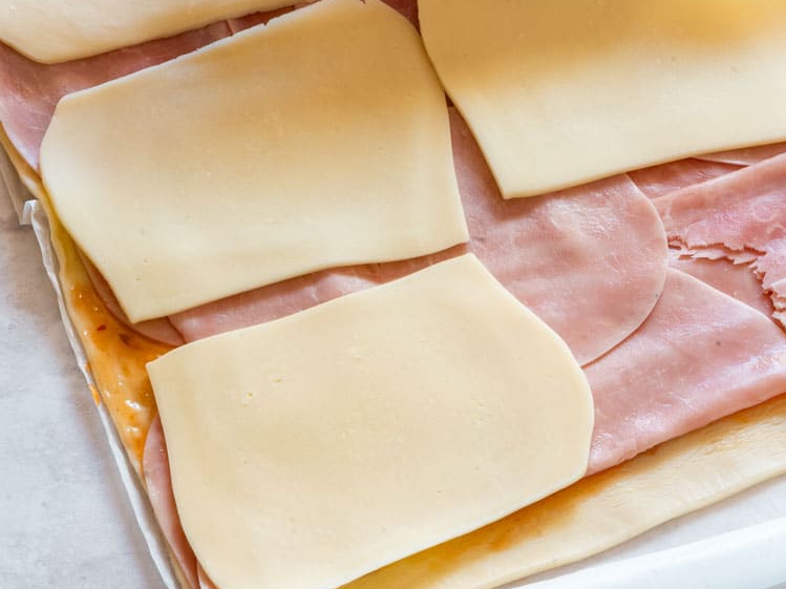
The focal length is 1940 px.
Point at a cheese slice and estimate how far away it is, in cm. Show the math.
Pixel: (367, 429)
Edge pixels: (175, 489), (574, 363)
Size in pixels = sqrt((574 - 175)^2 + (489 - 363)^2) = 418 px
Physical size: about 10.0 cm
Distance = focal length * physical size / size in pixels = 1940 * 10.0 / 418 = 46.4 cm
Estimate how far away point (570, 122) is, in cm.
49.3
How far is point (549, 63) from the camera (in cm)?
49.8
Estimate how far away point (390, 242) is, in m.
0.482
